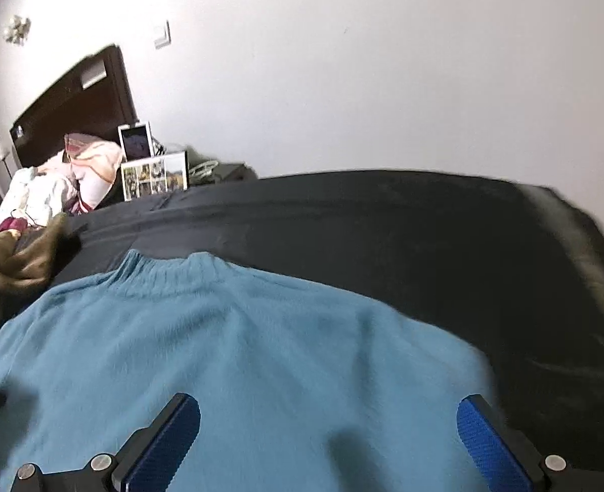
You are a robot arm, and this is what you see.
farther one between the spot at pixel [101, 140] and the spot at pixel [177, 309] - The spot at pixel [101, 140].
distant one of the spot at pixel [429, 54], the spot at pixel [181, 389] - The spot at pixel [429, 54].
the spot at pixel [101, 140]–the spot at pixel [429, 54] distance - 132 cm.
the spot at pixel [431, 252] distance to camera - 28 cm.
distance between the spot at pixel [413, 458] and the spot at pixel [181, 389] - 15 cm.
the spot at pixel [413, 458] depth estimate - 13 cm.
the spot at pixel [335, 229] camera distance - 32 cm.
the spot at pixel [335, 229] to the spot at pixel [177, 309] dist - 17 cm.
